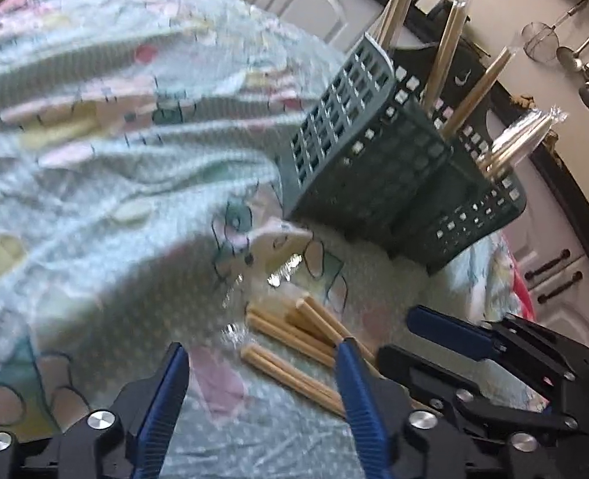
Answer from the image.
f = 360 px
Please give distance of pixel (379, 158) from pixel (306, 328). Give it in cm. about 11.2 cm
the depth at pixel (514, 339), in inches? about 6.8 in
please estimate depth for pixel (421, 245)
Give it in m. about 0.300 m
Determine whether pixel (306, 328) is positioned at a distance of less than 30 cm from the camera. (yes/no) yes
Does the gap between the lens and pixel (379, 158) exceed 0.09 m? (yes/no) yes
